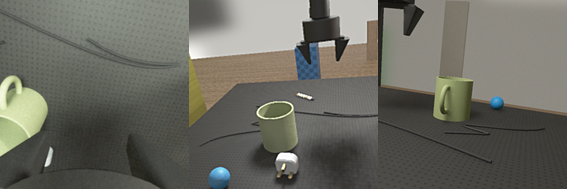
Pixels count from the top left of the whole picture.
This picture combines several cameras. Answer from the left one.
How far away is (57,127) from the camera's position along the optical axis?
12.47 inches

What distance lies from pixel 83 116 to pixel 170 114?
0.545 ft

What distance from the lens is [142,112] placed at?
305 mm

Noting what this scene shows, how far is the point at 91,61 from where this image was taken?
0.261 metres

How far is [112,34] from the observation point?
0.244 metres

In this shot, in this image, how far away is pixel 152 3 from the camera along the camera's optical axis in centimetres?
22.7

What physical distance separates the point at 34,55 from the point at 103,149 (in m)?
0.233

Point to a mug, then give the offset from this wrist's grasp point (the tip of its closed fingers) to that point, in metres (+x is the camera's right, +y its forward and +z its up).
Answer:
(5, 130), offset (-0.154, 0.158, -0.030)

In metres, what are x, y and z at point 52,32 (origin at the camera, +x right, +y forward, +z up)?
(-0.064, 0.240, 0.095)

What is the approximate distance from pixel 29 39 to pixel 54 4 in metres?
0.065

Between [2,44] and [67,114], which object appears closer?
[2,44]

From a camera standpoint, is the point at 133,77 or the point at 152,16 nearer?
the point at 152,16

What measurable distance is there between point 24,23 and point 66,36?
0.205ft

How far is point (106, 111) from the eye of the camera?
0.302 meters

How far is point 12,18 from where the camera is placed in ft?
0.750

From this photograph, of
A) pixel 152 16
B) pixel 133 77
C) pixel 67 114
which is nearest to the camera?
pixel 152 16

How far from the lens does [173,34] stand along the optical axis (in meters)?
0.245

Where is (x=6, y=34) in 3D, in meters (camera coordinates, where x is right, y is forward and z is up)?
(-0.135, 0.240, 0.093)
